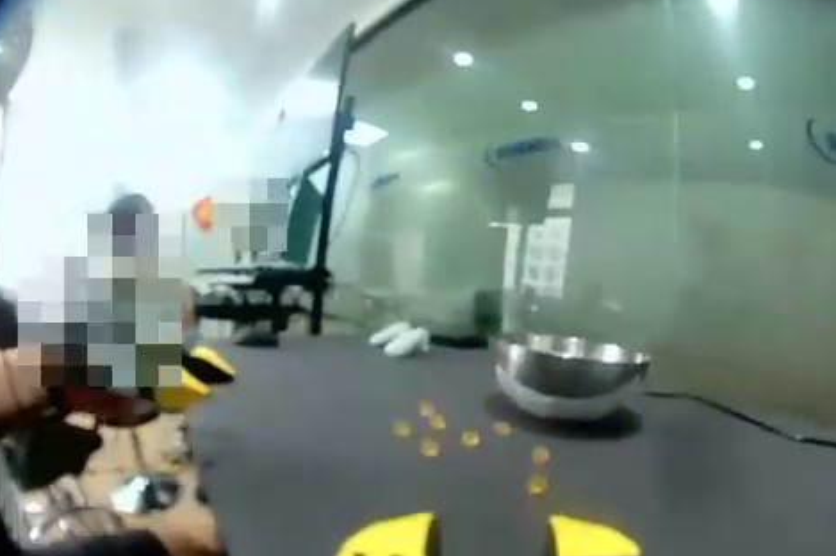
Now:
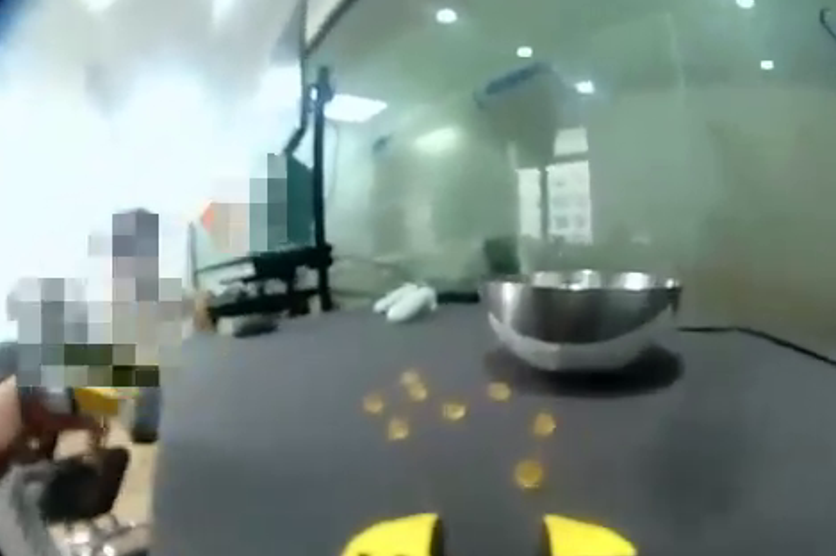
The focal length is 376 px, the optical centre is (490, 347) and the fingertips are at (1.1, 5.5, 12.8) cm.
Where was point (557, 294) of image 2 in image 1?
[552, 360]
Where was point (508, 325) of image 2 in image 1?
[512, 377]
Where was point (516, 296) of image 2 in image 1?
[520, 356]
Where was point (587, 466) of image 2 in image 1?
[576, 491]
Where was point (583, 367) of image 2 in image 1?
[567, 416]
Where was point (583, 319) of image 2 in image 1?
[570, 380]
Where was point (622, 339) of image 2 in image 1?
[599, 398]
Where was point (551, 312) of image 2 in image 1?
[547, 372]
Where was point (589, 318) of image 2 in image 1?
[575, 379]
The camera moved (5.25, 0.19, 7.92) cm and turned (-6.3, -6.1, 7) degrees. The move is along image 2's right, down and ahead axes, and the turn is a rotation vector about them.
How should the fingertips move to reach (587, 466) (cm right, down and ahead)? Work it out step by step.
Same point in image 1: (576, 491)
Lens distortion: small
Without the rotation = (576, 491) rotated by (6.3, 6.1, -7) degrees = (630, 435)
Shift in x = 630 - 587 = 43 px
Pixels from centre = 630 - 490 = 140 px
Depth = (focal length × move right - pixels from centre × move ahead) / shift = (376 × 5.25 - 140 × 7.92) / 43 = (1974 - 1108.8) / 43 = 865.2 / 43 = 20.1 cm
Right of the camera ≈ 5.4 cm
Down from the camera ≈ 6.7 cm
Offset = (right, down, depth) - fingertips = (5.4, 6.7, 20.1) - (1.1, 5.5, 12.8) = (4.3, 1.2, 7.3) cm
Between the fingers? no
